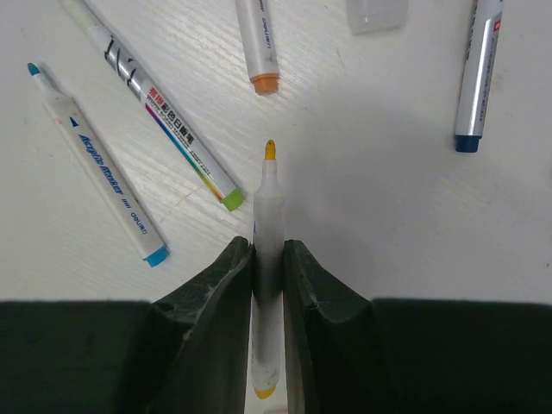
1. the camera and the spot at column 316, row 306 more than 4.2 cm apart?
yes
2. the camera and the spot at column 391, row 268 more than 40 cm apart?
no
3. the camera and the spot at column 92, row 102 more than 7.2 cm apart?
yes
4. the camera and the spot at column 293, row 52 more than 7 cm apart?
yes
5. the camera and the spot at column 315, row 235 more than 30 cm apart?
no
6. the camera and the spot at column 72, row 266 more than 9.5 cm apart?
yes
